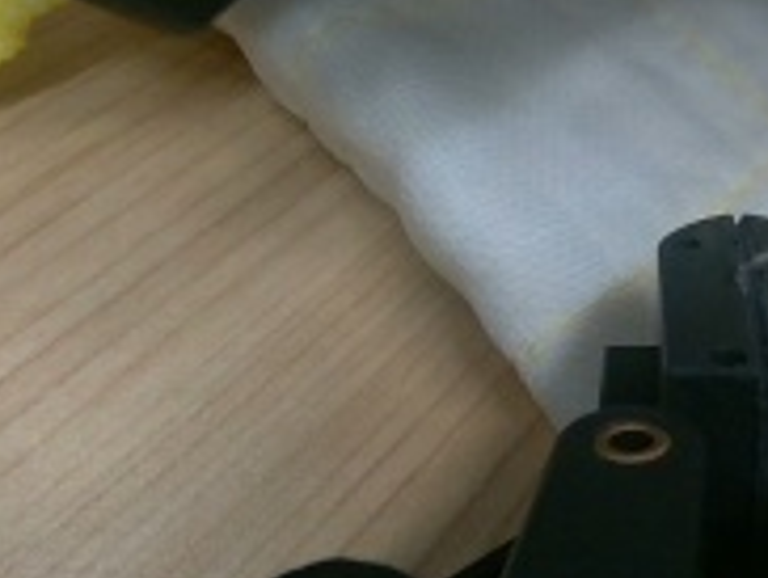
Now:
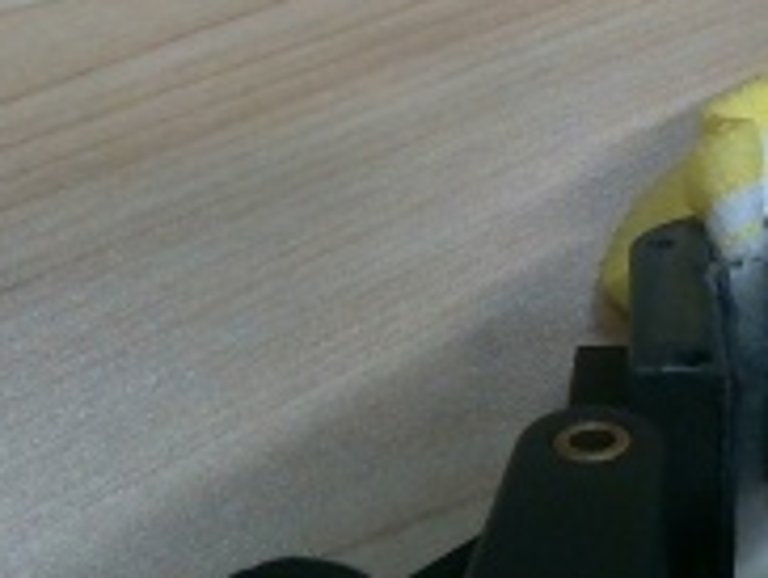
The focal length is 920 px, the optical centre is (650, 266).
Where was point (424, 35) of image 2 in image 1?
out of view
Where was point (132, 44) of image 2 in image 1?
out of view
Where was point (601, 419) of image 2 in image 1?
on the gripper
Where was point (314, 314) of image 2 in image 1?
out of view
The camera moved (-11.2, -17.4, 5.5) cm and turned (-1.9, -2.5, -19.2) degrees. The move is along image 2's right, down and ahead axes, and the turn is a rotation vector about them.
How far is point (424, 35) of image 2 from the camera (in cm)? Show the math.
Match in image 1: out of view, so can't triangulate
Depth by eye ~ 12.3 cm
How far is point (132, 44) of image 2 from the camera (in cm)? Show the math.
Match in image 1: out of view, so can't triangulate
Depth by eye ~ 11.1 cm
